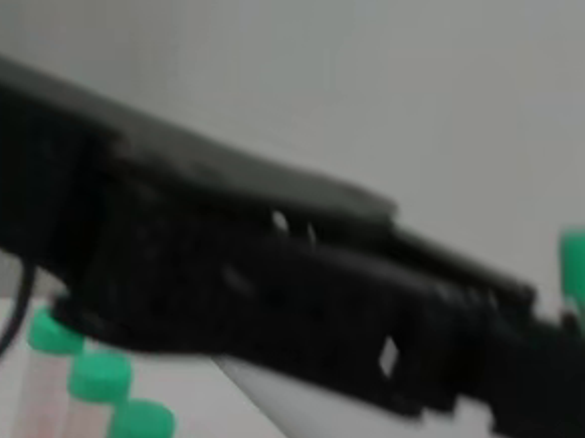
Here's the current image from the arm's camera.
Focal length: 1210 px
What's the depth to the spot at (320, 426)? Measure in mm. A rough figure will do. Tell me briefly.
Maybe 664 millimetres.

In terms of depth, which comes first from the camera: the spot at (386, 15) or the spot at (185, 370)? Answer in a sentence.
I'd say the spot at (386, 15).

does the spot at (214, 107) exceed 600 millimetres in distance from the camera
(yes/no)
yes

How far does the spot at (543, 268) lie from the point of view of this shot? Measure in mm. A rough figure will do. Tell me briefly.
Maybe 524 millimetres.

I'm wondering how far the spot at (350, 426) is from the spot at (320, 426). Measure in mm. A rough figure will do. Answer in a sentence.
It's about 28 millimetres.

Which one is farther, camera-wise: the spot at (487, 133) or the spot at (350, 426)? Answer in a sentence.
The spot at (350, 426) is further.

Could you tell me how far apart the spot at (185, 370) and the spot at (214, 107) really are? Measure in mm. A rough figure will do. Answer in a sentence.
It's about 160 millimetres.

